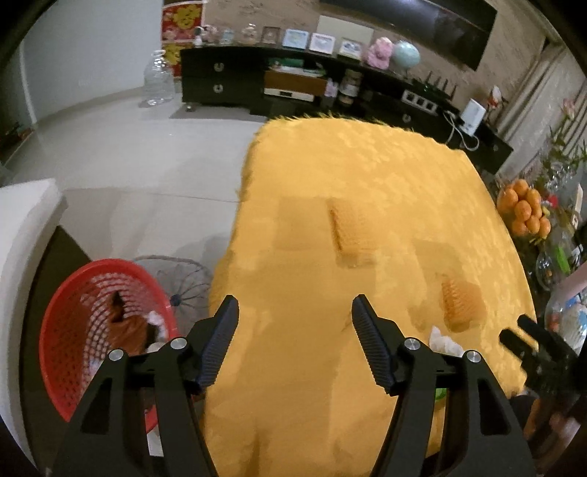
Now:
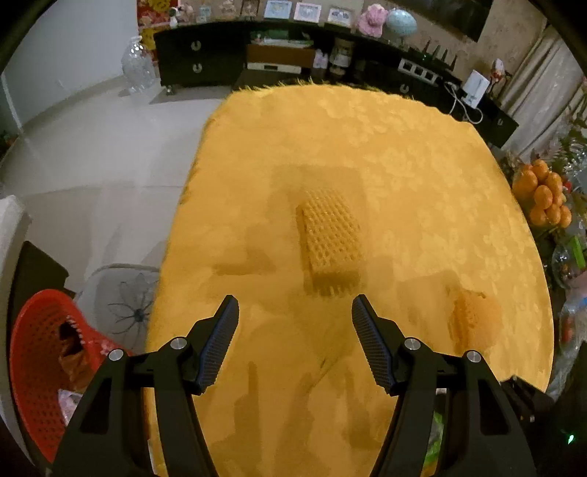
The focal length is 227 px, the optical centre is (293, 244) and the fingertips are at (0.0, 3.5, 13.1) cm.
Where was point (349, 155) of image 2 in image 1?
[362, 176]
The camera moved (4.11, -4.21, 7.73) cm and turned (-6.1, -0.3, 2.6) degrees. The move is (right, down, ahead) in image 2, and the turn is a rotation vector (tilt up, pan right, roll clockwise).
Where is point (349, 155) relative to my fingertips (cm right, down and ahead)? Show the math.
In image 1: (362, 176)
Lens distortion: too large to triangulate
Estimated depth ~ 25.8 cm
Right of the camera ~ 6.8 cm
Down from the camera ~ -10.9 cm
From the fingertips = (right, down, depth) - fingertips = (6.8, -10.9, 25.8) - (0.0, 3.5, 13.1) = (6.8, -14.4, 12.7) cm
Would closing now pinch that exact spot? no
